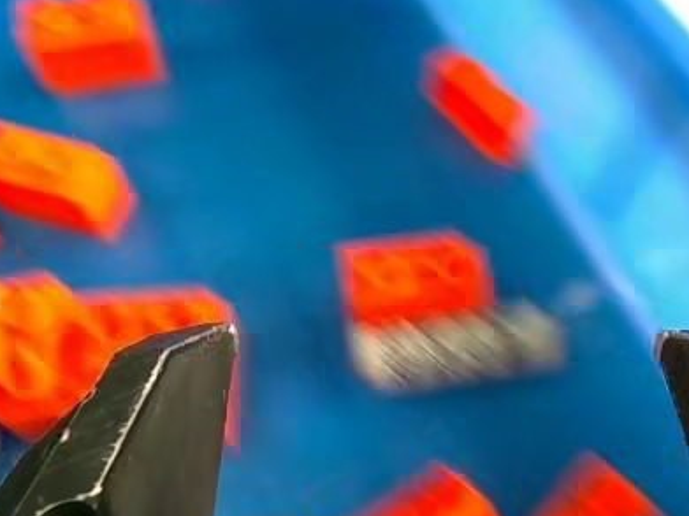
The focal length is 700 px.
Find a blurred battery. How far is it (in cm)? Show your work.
Location: (459, 346)
Opposite edges: (353, 363), (562, 335)
Size in the image = sqrt((562 - 353)^2 + (363 - 335)^2) = 211 px
True size: about 5.3 cm
Distance = focal length * true size / size in the image = 700 * 5.3 / 211 = 17.6 cm
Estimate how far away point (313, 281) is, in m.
0.179
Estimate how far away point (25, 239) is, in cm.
17.8
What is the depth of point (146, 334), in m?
0.157
